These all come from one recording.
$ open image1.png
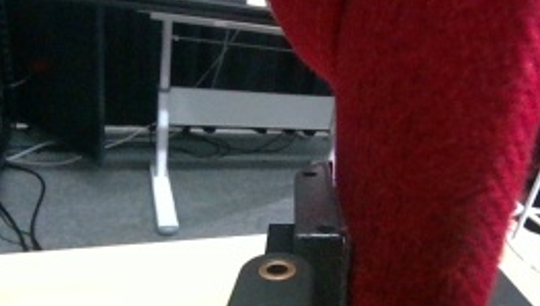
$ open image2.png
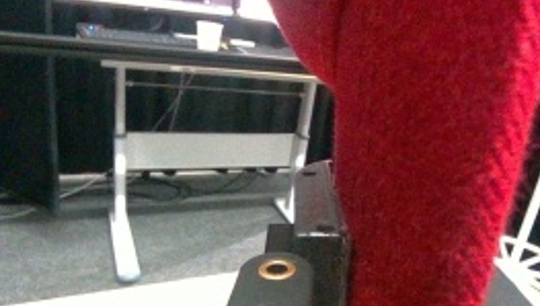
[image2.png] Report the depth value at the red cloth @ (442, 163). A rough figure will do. 0.06 m
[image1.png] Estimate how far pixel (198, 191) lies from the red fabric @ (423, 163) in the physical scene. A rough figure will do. 1.74 m
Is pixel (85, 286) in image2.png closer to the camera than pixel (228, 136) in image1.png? yes
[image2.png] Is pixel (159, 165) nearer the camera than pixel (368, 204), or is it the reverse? pixel (368, 204)
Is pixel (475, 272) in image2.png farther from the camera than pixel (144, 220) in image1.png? no
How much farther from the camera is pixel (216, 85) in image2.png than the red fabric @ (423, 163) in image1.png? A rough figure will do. 1.82 m
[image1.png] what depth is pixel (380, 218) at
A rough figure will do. 0.07 m
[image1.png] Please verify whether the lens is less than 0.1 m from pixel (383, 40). yes
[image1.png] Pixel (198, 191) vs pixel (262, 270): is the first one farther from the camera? yes
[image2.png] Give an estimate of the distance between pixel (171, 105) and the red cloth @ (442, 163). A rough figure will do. 1.85 m
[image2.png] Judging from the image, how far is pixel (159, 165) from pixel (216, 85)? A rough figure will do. 0.40 m
